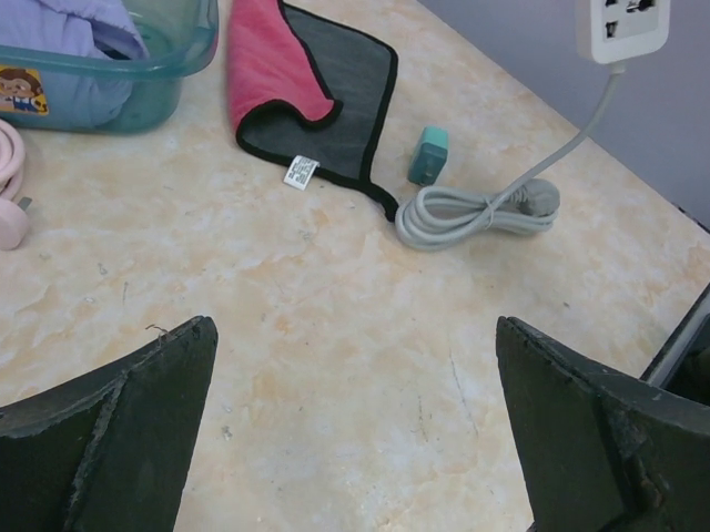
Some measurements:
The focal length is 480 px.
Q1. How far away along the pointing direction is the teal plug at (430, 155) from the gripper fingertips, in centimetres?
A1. Approximately 29.0 centimetres.

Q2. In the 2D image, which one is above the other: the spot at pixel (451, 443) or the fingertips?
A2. In the 2D image, the fingertips are above the spot at pixel (451, 443).

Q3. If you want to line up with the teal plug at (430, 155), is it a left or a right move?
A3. right

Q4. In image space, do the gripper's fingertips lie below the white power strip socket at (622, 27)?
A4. Yes.

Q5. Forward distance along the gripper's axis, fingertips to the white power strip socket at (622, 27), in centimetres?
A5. Something like 23.5 centimetres.

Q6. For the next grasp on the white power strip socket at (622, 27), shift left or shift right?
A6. It's right for the white power strip socket at (622, 27).

